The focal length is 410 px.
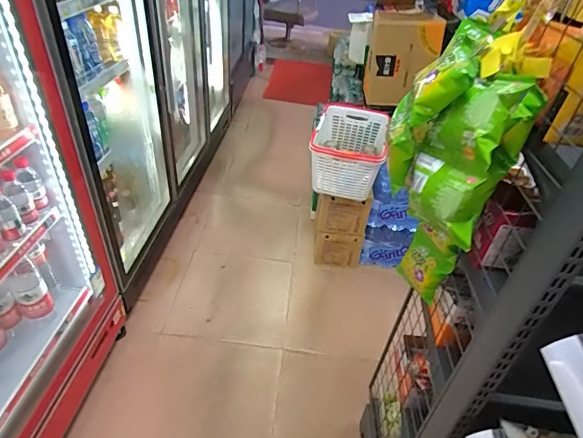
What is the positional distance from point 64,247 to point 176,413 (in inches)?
26.48

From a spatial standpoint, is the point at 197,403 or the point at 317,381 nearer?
the point at 197,403

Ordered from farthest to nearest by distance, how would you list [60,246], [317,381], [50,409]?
1. [317,381]
2. [60,246]
3. [50,409]

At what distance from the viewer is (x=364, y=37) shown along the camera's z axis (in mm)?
2339

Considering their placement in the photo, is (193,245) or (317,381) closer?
(317,381)

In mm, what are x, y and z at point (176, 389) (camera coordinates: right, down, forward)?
(-418, 615, 1465)

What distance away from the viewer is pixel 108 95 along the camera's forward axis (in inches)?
63.30

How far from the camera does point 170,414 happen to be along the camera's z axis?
1395mm

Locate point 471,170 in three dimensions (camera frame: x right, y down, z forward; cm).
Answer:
(24.4, -6.6, 55.0)

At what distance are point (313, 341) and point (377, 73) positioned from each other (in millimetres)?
1203

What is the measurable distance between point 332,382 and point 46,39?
1539mm

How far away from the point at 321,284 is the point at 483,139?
56.86 inches

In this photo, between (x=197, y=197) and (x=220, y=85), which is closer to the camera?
(x=197, y=197)

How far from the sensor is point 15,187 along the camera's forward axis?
1090mm

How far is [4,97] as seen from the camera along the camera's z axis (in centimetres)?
96.6

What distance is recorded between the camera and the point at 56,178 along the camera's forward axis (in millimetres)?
1144

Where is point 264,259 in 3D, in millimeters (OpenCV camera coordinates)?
(-131, 202, 2007)

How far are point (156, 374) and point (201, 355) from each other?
17.3 cm

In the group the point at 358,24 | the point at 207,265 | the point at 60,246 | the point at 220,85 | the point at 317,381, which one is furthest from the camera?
the point at 220,85

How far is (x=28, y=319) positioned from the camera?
1.243 meters

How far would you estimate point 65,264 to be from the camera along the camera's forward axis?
1.329 m

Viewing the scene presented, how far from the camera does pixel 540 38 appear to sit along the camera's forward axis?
59.5 centimetres

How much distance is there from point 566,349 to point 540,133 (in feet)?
0.959
